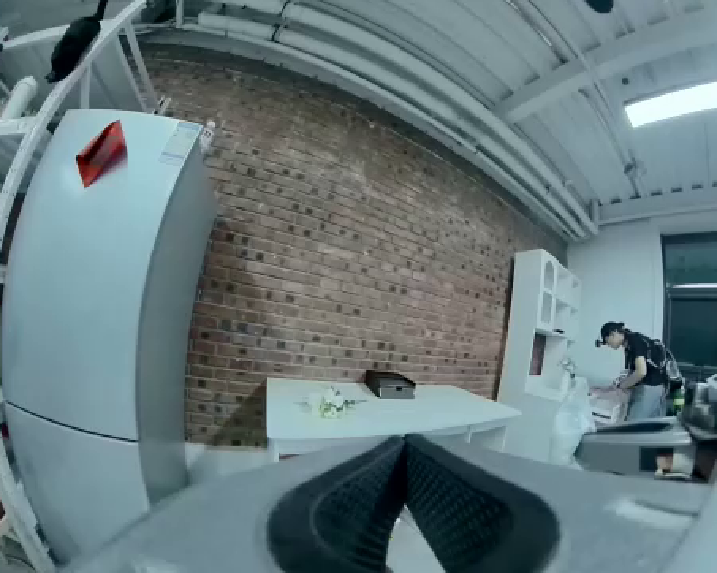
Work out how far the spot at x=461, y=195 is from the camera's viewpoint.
About 171.2 centimetres.
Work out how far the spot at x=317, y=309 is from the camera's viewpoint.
About 126.8 centimetres.
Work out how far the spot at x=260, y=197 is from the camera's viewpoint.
About 120.7 centimetres.
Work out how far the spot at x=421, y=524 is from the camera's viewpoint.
About 6.4 centimetres.
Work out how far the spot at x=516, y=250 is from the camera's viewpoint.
About 194.2 centimetres.
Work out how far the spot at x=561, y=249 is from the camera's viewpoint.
About 233.6 centimetres.
